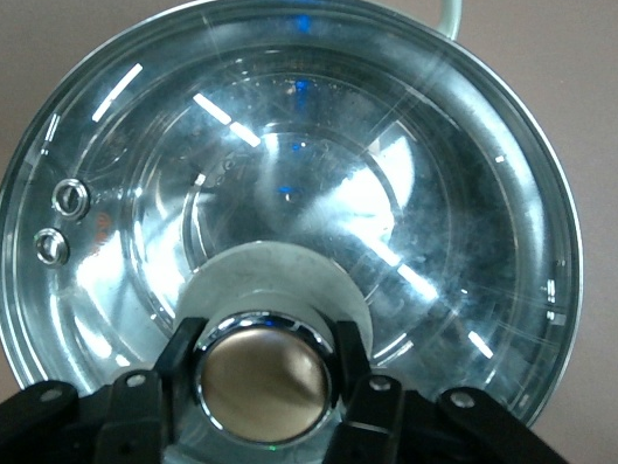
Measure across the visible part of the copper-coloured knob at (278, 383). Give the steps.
True size ≈ 3.7 cm
Opposite edges: (198, 393), (326, 378)
Size in the image = √((326 - 198)² + (393 - 378)²) = 129 px
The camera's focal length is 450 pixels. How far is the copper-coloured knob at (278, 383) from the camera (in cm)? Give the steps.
Distance = focal length · true size / size in the image = 450 · 3.7 / 129 = 12.9 cm
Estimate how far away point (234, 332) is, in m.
0.127
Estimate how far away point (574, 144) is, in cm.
30.2
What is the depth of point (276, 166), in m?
0.201
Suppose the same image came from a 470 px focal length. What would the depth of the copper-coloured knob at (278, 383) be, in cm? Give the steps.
Distance = focal length · true size / size in the image = 470 · 3.7 / 129 = 13.5 cm
